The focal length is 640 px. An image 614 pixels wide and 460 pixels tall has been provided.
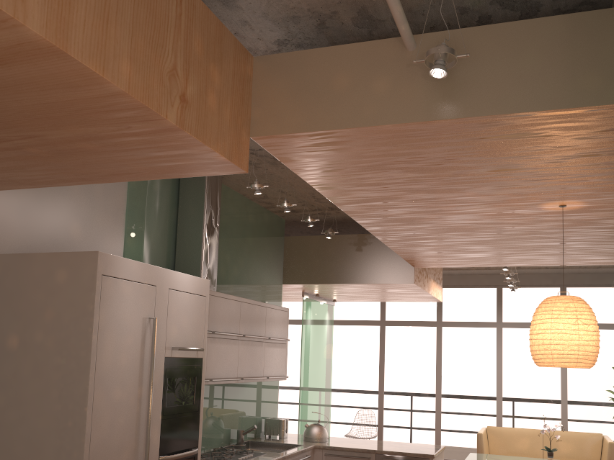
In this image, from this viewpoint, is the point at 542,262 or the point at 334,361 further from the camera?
the point at 334,361

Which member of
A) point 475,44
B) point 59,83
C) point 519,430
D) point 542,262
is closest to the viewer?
point 59,83

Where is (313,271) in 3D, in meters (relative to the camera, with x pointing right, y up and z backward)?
(0.07, -0.49, -7.37)

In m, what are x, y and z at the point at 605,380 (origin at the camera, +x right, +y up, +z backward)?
(4.80, -2.42, -10.00)

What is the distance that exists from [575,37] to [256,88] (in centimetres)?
141

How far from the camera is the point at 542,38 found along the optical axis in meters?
2.68

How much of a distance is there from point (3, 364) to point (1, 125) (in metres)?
1.47

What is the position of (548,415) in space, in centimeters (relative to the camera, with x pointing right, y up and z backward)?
(396, -304, -1018)

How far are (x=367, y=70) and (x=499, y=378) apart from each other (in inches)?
346

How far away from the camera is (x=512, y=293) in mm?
10765

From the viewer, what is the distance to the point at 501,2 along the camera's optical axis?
2.98 m

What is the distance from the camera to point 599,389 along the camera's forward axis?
10.00m

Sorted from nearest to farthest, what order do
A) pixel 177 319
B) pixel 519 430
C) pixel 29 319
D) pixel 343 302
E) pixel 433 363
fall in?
1. pixel 29 319
2. pixel 177 319
3. pixel 519 430
4. pixel 433 363
5. pixel 343 302

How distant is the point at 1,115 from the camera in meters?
2.42

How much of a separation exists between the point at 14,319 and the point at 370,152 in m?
2.08

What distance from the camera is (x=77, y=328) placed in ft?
10.7

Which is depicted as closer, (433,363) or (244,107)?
(244,107)

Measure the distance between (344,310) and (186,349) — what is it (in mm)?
7941

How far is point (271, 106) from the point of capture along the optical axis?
120 inches

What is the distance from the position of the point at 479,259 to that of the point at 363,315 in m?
5.51

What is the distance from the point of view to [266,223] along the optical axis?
7.10 meters

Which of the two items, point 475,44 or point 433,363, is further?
point 433,363

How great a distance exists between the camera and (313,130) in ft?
9.69
